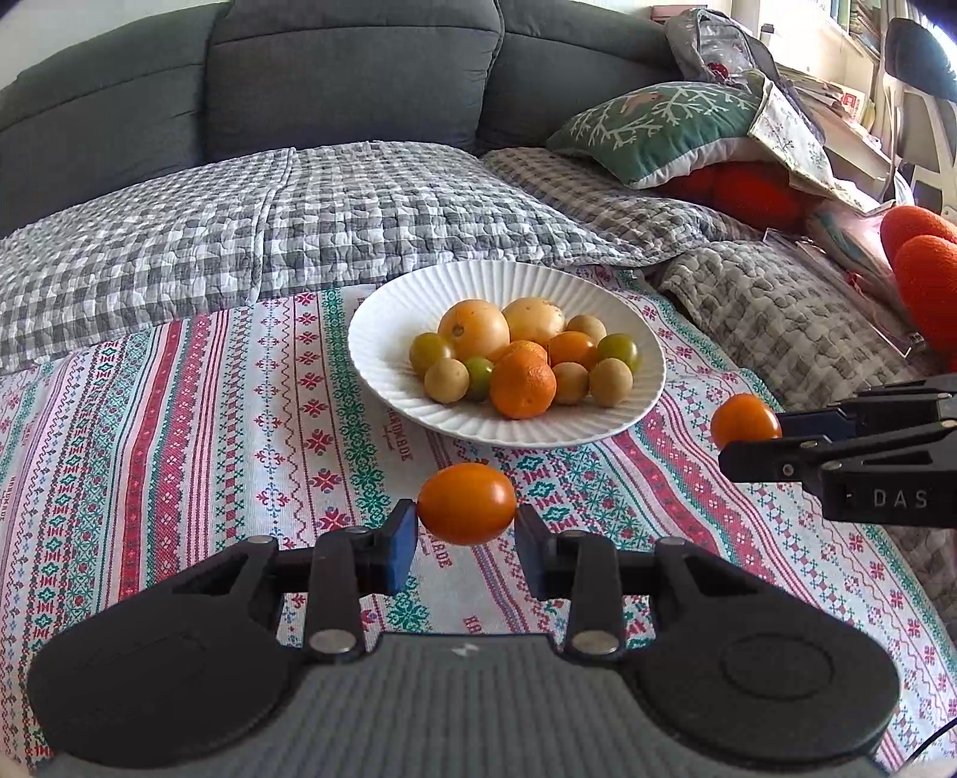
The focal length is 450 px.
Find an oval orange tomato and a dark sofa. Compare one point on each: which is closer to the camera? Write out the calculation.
Oval orange tomato: at (467, 503), depth ~ 14.5 cm
Dark sofa: at (359, 72), depth ~ 64.5 cm
Comparison: 14.5 < 64.5
Closer: oval orange tomato
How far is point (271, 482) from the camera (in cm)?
23.2
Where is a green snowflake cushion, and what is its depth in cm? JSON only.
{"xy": [658, 132], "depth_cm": 46.6}
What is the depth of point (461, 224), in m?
0.412
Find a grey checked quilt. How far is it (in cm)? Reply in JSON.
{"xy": [299, 216], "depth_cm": 39.0}
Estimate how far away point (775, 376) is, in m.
0.333
